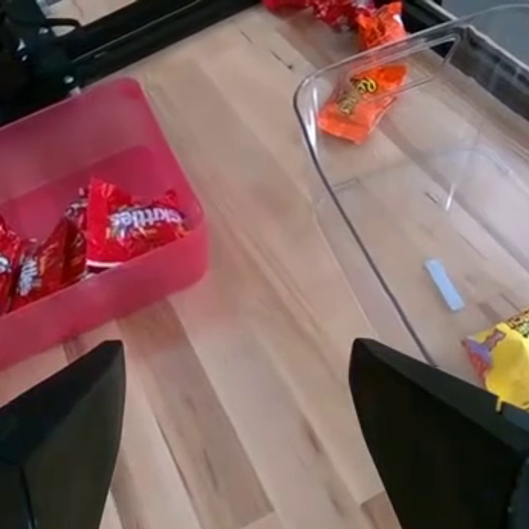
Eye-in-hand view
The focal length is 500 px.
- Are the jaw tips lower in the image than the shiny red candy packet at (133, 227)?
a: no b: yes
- b: yes
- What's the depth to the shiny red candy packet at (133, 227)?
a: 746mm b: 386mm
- b: 386mm
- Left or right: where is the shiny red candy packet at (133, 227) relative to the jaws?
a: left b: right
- a: left
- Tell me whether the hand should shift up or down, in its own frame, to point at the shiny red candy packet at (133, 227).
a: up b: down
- b: down
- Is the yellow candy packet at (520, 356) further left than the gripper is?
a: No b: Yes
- a: No
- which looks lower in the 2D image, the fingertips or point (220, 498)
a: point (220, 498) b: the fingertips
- a: point (220, 498)
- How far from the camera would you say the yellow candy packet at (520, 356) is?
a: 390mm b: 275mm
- b: 275mm
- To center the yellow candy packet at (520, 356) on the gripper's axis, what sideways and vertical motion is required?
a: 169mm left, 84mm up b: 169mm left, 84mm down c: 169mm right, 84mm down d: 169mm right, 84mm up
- c: 169mm right, 84mm down
